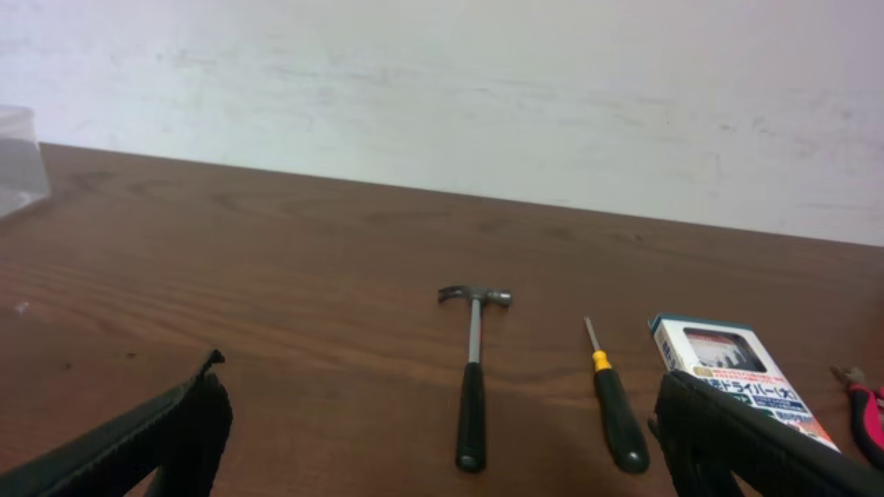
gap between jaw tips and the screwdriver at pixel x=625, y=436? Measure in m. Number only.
0.237
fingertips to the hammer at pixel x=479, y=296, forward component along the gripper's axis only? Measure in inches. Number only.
11.1
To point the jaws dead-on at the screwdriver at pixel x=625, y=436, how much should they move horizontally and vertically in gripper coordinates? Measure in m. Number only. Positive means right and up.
[0.117, -0.155]
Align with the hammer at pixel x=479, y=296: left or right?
right
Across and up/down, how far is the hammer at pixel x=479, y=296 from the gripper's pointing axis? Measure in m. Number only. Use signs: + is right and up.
[0.036, -0.140]
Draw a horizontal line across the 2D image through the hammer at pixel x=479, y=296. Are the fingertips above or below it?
below
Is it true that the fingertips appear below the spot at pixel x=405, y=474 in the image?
no
